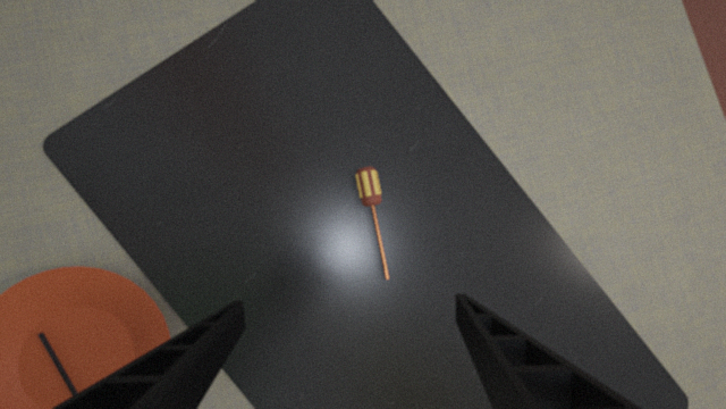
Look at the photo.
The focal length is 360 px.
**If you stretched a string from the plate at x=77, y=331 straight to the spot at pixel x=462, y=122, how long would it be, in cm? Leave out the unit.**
44.9

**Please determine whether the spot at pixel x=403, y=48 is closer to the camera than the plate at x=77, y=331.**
No

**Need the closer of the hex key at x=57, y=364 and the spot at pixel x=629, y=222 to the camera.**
hex key at x=57, y=364

